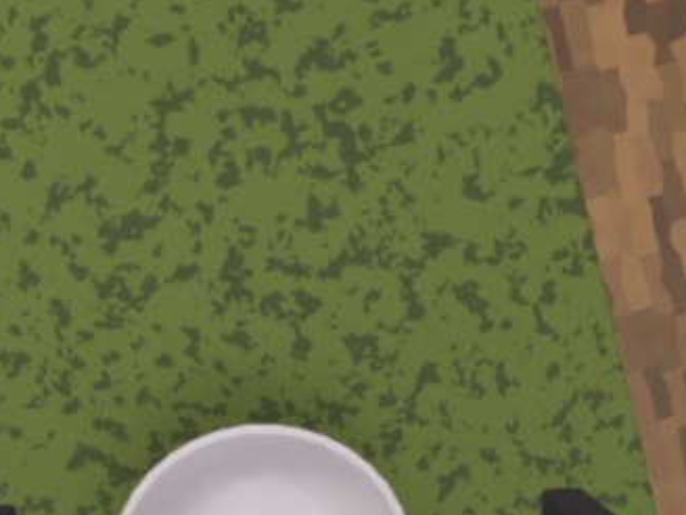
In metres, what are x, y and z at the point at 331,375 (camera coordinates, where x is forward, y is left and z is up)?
(0.280, 0.005, -0.047)

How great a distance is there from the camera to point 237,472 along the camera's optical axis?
274 millimetres

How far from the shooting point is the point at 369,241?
0.277m

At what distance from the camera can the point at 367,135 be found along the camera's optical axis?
273 mm

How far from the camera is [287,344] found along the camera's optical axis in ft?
0.906

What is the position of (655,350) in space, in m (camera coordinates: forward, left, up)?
(1.001, -0.401, -0.124)

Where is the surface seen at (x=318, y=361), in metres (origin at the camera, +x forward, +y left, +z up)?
(0.279, 0.010, -0.041)

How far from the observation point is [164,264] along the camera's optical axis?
0.265m

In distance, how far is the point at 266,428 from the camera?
0.248 metres

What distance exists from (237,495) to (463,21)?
7.82 inches

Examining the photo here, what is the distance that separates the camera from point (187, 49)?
0.258 meters

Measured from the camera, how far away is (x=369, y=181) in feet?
0.902

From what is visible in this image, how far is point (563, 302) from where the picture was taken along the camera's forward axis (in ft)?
0.960
